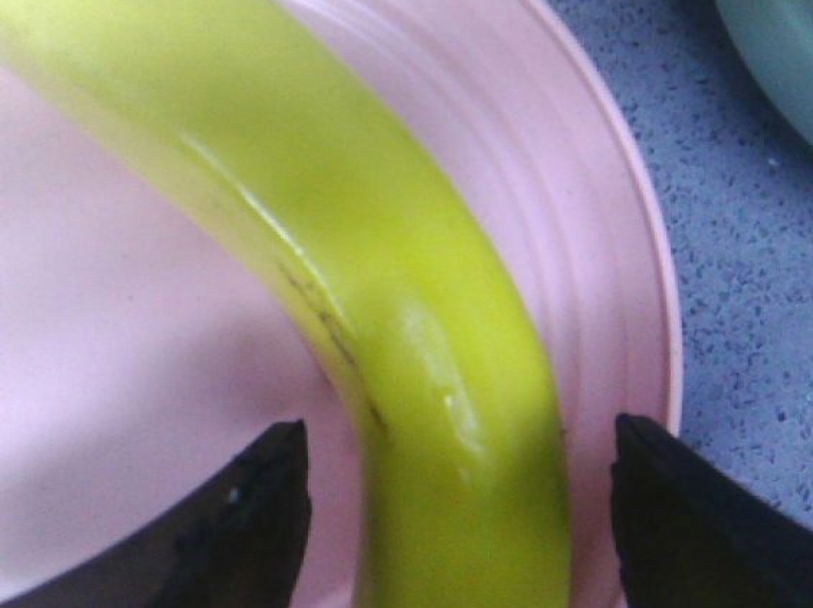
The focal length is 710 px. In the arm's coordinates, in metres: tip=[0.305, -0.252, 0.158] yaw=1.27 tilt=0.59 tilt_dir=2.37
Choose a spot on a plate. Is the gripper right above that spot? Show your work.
Plate: at (148, 358)
Going straight down, the gripper lands at: (458, 503)
Offset right in the picture ≈ -0.052 m
Offset up in the picture ≈ 0.023 m
Picture right, in the arm's axes = (cos(yaw), sin(yaw)) = (cos(1.27), sin(1.27)) = (0.296, 0.955)
Picture up, in the arm's axes = (-sin(yaw), cos(yaw)) = (-0.955, 0.296)
Move = offset right * picture right + offset up * picture up = -0.052 * (0.296, 0.955) + 0.023 * (-0.955, 0.296) = (-0.037, -0.043) m
New position = tip + move = (0.305, -0.252) + (-0.037, -0.043) = (0.268, -0.295) m
Length of the move = sqrt((-0.037)^2 + (-0.043)^2) = 0.057 m
Lined up (within 0.02 m)? 0.057 >= 0.02, so no
